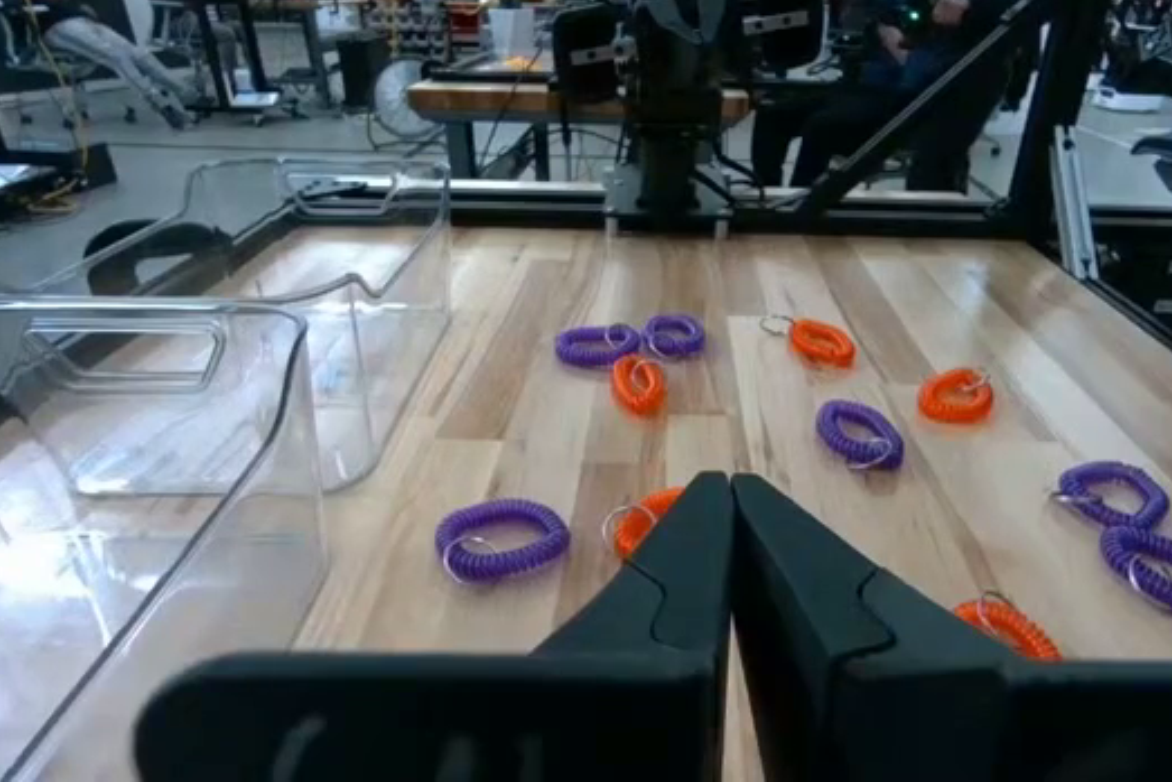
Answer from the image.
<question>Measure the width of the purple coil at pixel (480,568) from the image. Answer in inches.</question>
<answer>I'd put it at 2 inches.</answer>
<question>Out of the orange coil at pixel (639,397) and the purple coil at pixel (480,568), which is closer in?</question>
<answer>The purple coil is closest.</answer>
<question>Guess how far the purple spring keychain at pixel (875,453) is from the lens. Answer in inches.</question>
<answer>15 inches, roughly.</answer>
